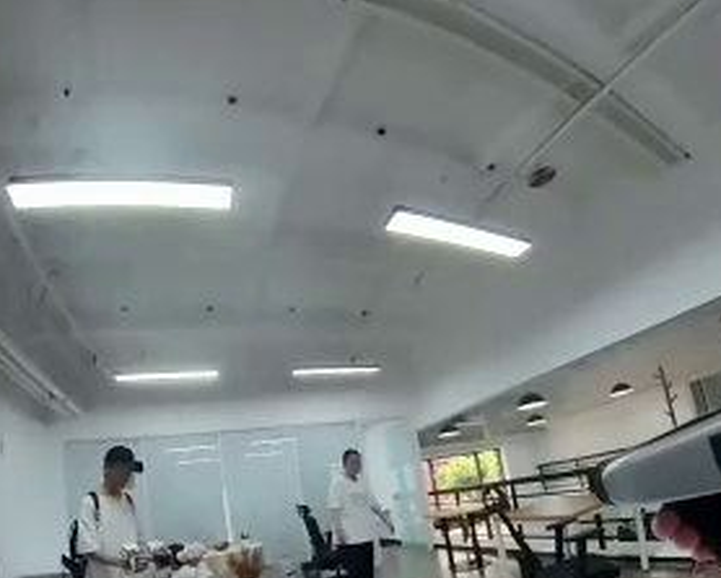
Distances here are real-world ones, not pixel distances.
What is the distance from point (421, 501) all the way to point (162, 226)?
4.872 meters

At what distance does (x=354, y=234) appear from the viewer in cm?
399.5

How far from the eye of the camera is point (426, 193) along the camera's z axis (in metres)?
3.549

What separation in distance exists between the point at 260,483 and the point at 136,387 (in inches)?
85.91

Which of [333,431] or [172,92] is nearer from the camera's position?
[172,92]

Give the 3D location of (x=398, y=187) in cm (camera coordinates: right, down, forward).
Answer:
(30.9, -87.6, 346.8)

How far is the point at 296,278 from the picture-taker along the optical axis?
457.7 cm

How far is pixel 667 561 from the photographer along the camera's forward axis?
2.148 meters

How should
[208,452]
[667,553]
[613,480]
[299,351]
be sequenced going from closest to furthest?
[613,480], [667,553], [208,452], [299,351]

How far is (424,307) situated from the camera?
5597 mm

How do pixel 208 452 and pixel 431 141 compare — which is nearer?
pixel 431 141

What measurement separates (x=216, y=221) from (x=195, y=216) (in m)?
0.185

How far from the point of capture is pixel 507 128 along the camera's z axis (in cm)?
290.6

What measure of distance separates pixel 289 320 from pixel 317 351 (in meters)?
0.938

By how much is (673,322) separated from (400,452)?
4193mm

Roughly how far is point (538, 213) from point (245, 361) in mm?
4369

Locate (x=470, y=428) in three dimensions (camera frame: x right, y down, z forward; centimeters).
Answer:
(160.4, 201.5, 531.5)

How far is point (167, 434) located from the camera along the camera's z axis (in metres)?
4.878

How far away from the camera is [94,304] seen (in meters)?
4.219

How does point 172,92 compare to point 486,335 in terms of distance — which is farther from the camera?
point 486,335

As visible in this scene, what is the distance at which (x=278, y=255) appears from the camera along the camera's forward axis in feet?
13.545

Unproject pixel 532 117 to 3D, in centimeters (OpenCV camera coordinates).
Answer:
(122.5, -134.0, 280.4)

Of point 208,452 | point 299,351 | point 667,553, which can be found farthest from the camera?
point 299,351
